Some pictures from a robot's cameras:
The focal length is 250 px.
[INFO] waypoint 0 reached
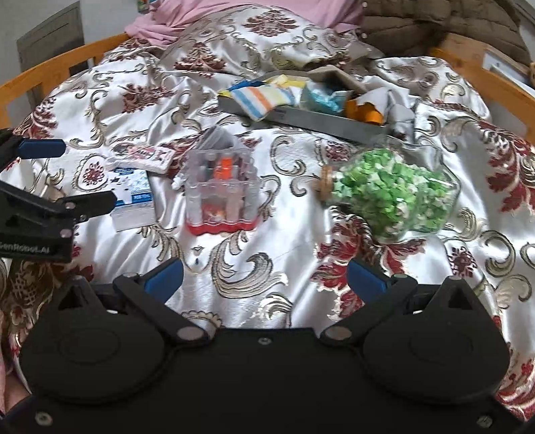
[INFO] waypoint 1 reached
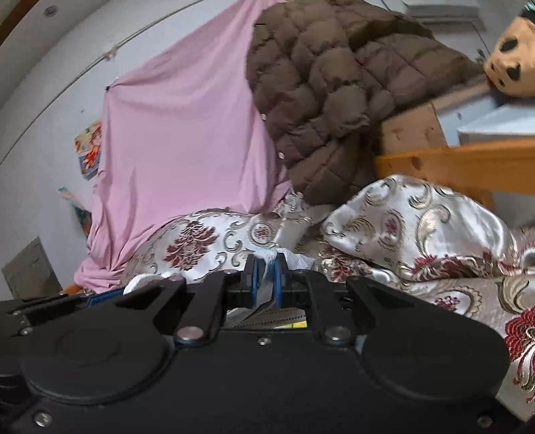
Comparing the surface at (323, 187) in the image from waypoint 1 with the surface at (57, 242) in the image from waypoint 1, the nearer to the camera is the surface at (323, 187) in the image from waypoint 1.
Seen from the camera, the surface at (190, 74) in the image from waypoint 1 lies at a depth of 95.2 centimeters.
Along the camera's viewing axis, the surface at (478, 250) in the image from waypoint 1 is 21.3 centimeters out.
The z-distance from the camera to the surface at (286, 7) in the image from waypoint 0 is 78.7 centimeters.
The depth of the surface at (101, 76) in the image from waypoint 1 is 113.2 centimeters.
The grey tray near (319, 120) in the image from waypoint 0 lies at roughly 39.7 centimeters from the camera.
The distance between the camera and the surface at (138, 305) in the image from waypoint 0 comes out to 6.6 centimeters.
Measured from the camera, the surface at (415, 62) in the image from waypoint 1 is 41.8 centimeters away.
